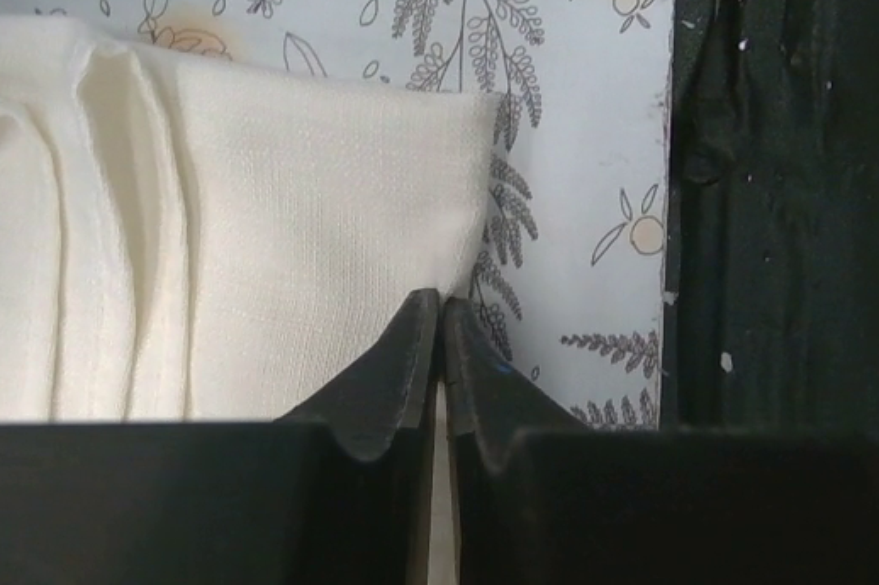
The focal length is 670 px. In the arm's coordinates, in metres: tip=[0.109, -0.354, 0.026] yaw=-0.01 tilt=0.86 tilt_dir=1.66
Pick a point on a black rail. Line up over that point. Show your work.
Black rail: pixel (834, 158)
Where the gripper would land: (443, 307)
Error right in the picture ≈ 0.086 m
Error up in the picture ≈ 0.035 m
Picture right, in the arm's axes = (cos(yaw), sin(yaw)) = (cos(-0.01), sin(-0.01)) = (1.000, -0.010)
Picture up, in the arm's axes = (-sin(yaw), cos(yaw)) = (0.010, 1.000)
Move = error right × picture right + error up × picture up = 0.086 × (1.000, -0.010) + 0.035 × (0.010, 1.000) = (0.086, 0.034) m
New position = tip + move = (0.109, -0.354) + (0.086, 0.034) = (0.195, -0.320) m
Length of the move = √(0.086² + 0.034²) = 0.092 m
Lined up already (within 0.02 m)? 0.092 ≥ 0.02, so no
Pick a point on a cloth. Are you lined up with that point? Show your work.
Cloth: pixel (172, 243)
Where the gripper would land: (443, 307)
Error right in the picture ≈ -0.064 m
Error up in the picture ≈ 0.015 m
Picture right, in the arm's axes = (cos(yaw), sin(yaw)) = (cos(-0.01), sin(-0.01)) = (1.000, -0.010)
Picture up, in the arm's axes = (-sin(yaw), cos(yaw)) = (0.010, 1.000)
Move = error right × picture right + error up × picture up = -0.064 × (1.000, -0.010) + 0.015 × (0.010, 1.000) = (-0.064, 0.016) m
New position = tip + move = (0.109, -0.354) + (-0.064, 0.016) = (0.045, -0.338) m
Length of the move = √((-0.064)² + 0.016²) = 0.066 m
Lined up (within 0.02 m)? 0.066 ≥ 0.02, so no
